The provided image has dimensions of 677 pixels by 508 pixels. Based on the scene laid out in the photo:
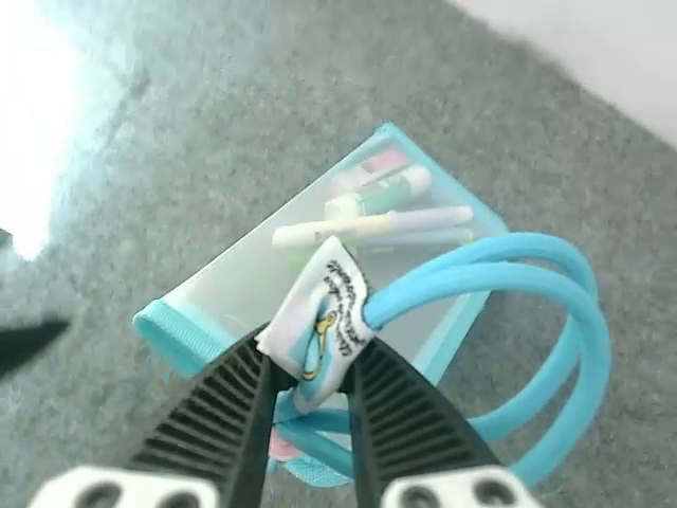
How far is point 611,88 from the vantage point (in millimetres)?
410

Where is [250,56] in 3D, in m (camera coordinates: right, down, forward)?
(-0.081, -0.164, 0.396)

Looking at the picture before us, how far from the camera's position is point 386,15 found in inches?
16.78

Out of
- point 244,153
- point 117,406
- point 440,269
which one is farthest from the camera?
point 244,153

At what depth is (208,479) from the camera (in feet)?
0.26

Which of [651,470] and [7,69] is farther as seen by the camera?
[7,69]

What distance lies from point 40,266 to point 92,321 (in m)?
0.06

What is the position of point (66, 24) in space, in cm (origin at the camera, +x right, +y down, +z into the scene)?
(-23.4, -19.1, 39.6)

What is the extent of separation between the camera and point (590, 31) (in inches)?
15.43

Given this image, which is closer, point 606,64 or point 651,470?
point 651,470

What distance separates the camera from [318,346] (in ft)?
0.38

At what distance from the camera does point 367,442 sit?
9.2cm

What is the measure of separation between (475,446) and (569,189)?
1.105 feet

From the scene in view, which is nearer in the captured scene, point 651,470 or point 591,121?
point 651,470

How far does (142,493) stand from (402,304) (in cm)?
6.3

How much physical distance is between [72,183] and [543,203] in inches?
13.81

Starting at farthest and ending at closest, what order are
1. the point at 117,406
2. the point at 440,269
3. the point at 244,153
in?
the point at 244,153 > the point at 117,406 > the point at 440,269

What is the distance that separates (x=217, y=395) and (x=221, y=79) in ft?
1.12

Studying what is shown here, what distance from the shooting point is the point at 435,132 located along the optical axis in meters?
0.39

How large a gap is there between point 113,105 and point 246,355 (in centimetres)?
33.1

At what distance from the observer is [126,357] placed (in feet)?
0.99

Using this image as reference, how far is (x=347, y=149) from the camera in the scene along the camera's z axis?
0.37 metres

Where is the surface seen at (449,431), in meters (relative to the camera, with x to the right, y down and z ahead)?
(0.019, 0.034, 0.092)
